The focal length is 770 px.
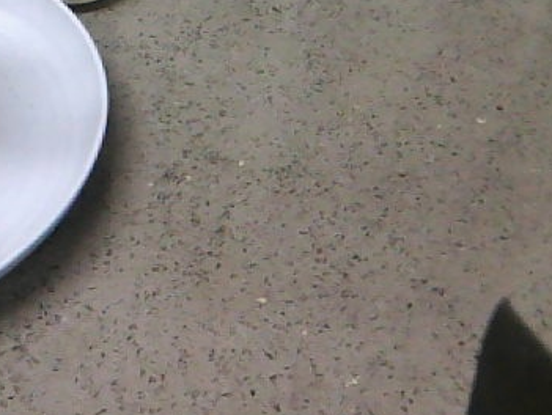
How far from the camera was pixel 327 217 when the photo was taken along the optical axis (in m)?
0.33

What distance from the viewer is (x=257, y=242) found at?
1.048 ft

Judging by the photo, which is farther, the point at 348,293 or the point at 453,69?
the point at 453,69

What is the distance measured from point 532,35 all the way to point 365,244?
0.18 metres

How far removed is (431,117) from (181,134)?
12.1 centimetres

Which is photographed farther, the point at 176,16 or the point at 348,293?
the point at 176,16

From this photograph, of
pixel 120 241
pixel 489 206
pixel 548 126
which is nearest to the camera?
pixel 120 241

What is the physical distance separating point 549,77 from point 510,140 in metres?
0.06

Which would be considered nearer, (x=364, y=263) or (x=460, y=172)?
(x=364, y=263)

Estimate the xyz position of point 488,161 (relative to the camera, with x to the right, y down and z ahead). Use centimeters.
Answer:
(9.7, -2.1, 36.7)

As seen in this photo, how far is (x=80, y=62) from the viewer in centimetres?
33.4

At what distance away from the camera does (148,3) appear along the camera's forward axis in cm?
40.7

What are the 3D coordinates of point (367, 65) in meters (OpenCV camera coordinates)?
(0.046, -0.072, 0.398)

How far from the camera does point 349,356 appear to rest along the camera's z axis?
29.4cm

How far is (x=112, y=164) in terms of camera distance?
0.34 metres

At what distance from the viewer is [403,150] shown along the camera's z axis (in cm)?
36.4

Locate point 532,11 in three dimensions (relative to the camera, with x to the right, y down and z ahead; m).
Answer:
(0.141, -0.108, 0.444)

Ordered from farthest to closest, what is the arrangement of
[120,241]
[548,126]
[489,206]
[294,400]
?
[548,126] → [489,206] → [120,241] → [294,400]

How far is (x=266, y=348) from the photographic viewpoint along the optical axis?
290 millimetres

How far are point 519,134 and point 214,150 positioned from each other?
14.7 cm

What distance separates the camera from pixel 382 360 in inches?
11.59

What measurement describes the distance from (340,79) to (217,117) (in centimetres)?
6.8

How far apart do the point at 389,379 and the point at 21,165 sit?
0.562 ft
